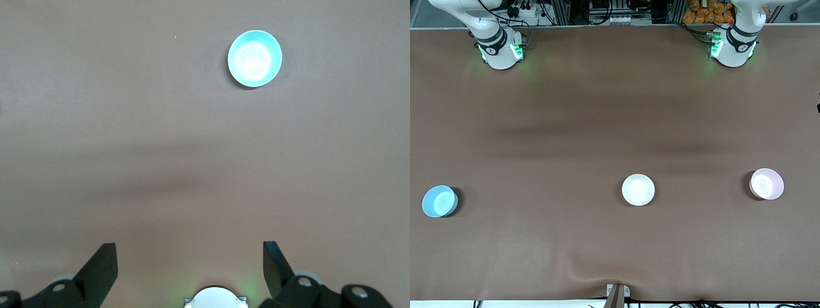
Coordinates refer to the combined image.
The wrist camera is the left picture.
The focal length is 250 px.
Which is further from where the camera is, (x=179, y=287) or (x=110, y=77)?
(x=179, y=287)

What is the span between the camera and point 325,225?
66.0cm

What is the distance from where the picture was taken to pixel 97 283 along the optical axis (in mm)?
123

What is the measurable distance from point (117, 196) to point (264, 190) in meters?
0.40

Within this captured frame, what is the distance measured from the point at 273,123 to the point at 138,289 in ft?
2.01

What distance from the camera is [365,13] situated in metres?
0.55

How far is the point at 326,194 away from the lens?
2.108ft

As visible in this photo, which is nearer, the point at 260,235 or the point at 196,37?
the point at 196,37

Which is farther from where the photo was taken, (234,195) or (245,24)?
(234,195)

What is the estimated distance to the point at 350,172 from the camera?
2.058 ft

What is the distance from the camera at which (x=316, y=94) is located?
594mm

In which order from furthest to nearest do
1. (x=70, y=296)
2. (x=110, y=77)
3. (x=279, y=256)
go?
(x=110, y=77)
(x=279, y=256)
(x=70, y=296)

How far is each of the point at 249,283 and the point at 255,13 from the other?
712 mm

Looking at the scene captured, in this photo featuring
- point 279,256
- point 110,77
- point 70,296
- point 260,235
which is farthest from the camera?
point 260,235

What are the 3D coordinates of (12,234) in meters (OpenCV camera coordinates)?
(-0.557, 0.233, 0.715)

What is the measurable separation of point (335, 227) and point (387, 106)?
0.33 metres

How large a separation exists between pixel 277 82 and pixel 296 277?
1.809 feet

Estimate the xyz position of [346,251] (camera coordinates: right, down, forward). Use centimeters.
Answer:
(38.9, 26.8, 67.2)

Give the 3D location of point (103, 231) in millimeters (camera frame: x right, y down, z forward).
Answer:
(-287, 218, 699)

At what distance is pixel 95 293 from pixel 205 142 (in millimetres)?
523

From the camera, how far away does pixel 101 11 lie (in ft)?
1.91

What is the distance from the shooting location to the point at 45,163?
0.67 m

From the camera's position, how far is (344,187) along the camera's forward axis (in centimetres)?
63.6
